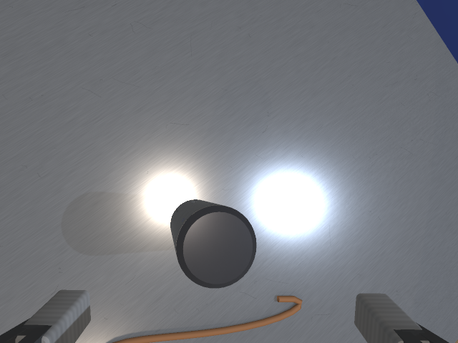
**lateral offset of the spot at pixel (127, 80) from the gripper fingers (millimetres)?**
Left 104 mm

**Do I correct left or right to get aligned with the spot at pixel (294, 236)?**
Right

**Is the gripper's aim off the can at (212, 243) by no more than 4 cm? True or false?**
True

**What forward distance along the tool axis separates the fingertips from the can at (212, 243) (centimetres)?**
9.8 cm

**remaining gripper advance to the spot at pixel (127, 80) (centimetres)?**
24.1 cm

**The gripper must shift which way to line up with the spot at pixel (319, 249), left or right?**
Right

